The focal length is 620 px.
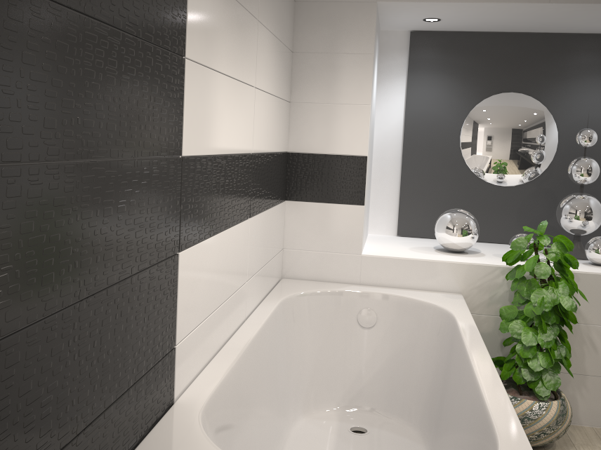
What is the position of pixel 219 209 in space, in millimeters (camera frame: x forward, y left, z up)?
(2200, 288, 54)

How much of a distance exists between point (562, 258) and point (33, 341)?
2684 millimetres

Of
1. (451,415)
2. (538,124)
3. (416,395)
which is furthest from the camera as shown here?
(538,124)

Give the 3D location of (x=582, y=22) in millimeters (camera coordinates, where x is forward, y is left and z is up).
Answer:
(3667, -1661, 1195)

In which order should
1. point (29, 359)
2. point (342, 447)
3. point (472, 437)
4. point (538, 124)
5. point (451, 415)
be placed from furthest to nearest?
point (538, 124), point (342, 447), point (451, 415), point (472, 437), point (29, 359)

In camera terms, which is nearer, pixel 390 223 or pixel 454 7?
pixel 454 7

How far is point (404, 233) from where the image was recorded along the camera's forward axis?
4304 mm

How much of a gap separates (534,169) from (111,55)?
3416 mm

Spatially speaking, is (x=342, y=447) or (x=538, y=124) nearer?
(x=342, y=447)

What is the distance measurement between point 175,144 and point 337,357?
202 cm

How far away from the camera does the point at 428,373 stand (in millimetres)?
3189

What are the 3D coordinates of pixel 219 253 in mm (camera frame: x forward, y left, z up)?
(2243, 293, -102)

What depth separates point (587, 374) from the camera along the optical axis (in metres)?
3.44

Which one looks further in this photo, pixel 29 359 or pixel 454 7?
pixel 454 7

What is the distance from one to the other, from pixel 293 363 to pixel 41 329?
2.24 metres

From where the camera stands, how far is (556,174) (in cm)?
411

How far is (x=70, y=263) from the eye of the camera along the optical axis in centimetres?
119

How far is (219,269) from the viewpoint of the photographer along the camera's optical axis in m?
2.26

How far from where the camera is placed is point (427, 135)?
13.8 feet

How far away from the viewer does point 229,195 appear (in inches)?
91.7

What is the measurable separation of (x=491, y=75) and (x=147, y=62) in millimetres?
3140

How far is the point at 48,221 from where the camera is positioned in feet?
3.61

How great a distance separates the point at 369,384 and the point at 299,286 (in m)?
0.65
